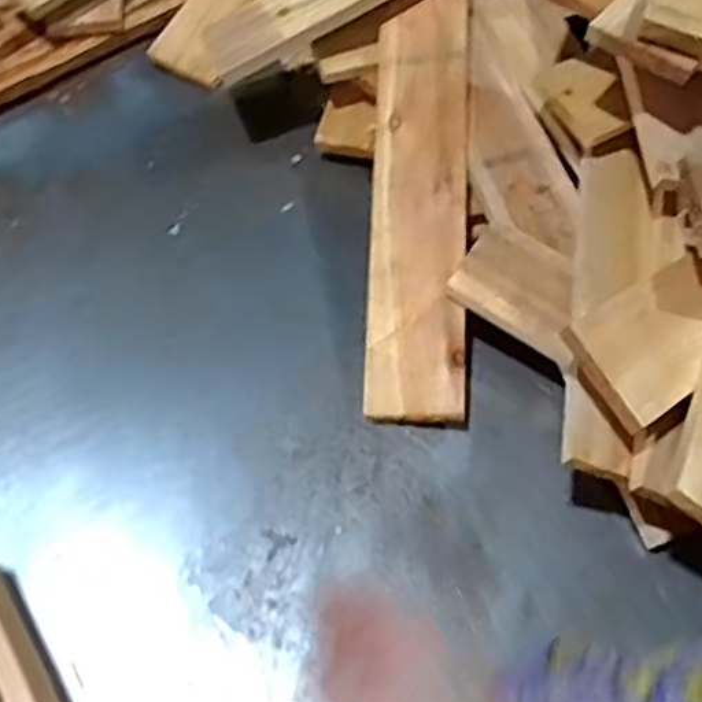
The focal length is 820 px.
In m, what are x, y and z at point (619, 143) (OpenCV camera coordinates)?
(0.219, -0.170, 0.662)

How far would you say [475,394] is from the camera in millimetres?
679

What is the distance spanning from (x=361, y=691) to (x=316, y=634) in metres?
0.048

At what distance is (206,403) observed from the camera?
2.196 feet

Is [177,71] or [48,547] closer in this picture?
[48,547]

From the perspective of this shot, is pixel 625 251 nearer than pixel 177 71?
Yes

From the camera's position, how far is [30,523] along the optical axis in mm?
625

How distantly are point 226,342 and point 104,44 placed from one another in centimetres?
37.7

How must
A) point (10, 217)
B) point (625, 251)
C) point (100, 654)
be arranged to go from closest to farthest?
point (100, 654) < point (625, 251) < point (10, 217)

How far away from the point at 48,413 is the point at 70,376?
3.5 centimetres

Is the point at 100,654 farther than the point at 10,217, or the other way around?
the point at 10,217

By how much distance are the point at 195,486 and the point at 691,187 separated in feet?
1.390

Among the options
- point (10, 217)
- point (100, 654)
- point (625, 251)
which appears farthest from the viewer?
point (10, 217)

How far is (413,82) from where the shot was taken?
0.706m

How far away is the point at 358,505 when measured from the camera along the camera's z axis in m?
0.632

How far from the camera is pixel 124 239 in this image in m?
0.741

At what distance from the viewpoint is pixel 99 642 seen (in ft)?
1.927

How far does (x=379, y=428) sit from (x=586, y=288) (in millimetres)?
194

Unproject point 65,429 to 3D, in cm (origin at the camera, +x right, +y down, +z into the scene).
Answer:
(-22.8, 6.2, 66.4)

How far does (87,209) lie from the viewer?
2.468 ft

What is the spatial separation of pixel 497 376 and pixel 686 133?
0.243m

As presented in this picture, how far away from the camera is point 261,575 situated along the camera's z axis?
1.995ft

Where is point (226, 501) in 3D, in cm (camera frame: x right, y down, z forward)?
(-9.4, 11.2, 63.3)
